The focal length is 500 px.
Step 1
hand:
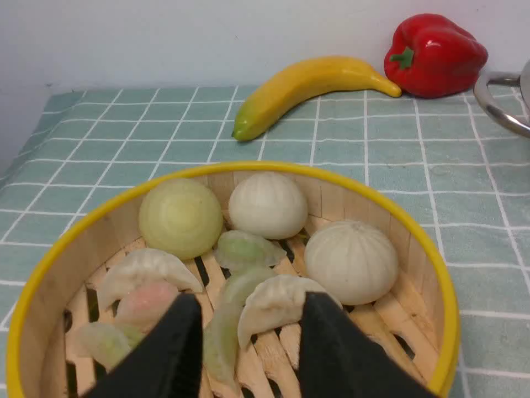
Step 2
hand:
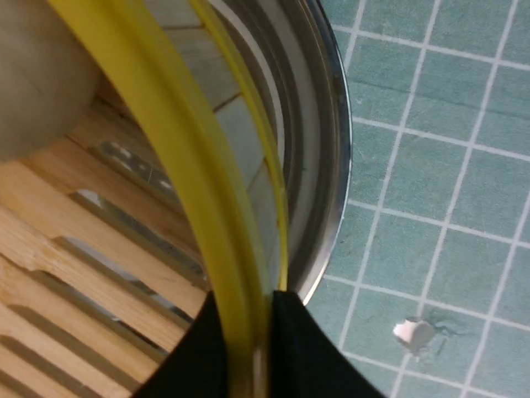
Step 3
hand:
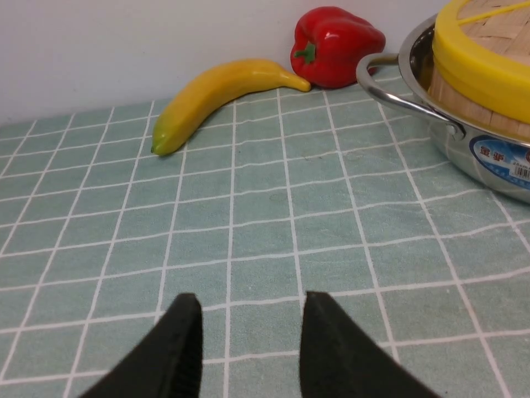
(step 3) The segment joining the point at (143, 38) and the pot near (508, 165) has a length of 37.1 cm.
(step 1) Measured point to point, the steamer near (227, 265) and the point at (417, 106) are 27.4 cm apart.
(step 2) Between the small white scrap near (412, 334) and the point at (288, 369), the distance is 24.1 cm.
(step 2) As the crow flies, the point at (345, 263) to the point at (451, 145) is 8.9 cm.
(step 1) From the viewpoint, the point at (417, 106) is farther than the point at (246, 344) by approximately 22.7 cm.
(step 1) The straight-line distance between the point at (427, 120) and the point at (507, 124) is 15.6 cm.
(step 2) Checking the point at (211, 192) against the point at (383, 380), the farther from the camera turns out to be the point at (383, 380).
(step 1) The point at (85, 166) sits 45.2 cm from the camera.
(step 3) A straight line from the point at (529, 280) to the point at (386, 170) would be 13.6 cm long.
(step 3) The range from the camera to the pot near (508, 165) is 31.9 cm.
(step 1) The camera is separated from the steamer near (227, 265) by 32.8 cm.
